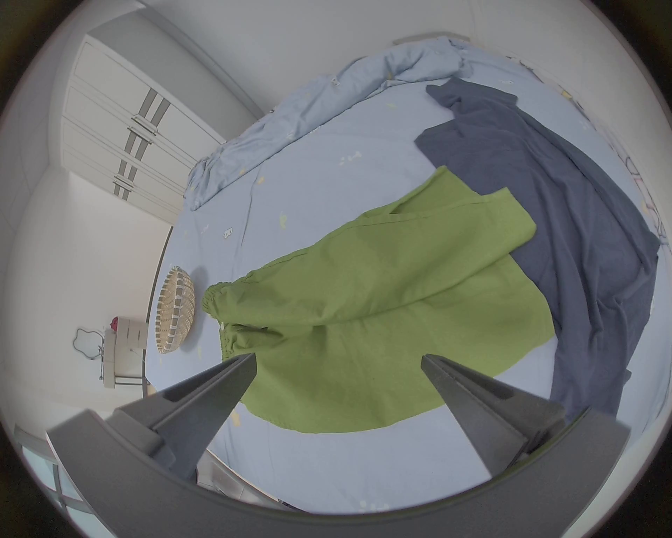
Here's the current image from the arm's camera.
The camera's distance to the point at 286,413 is greater than its distance to the point at 475,333 by 43mm.
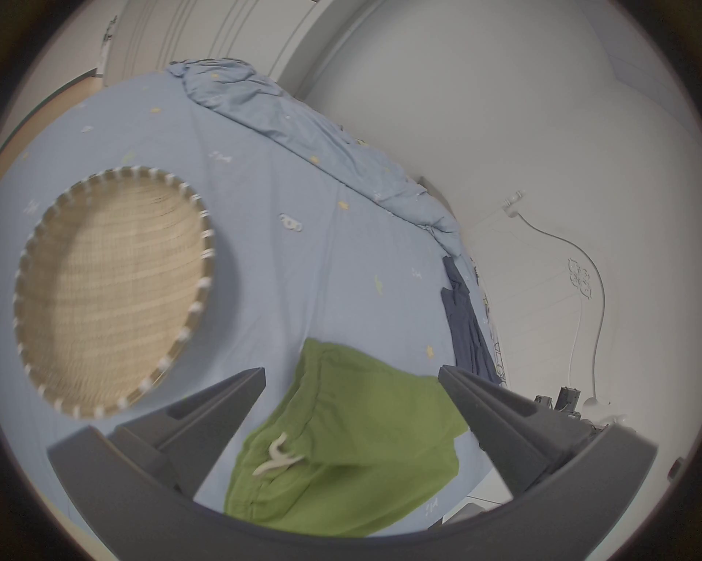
The camera's distance to the point at 478,186 is greater than its distance to the point at 240,355 by 1098mm.
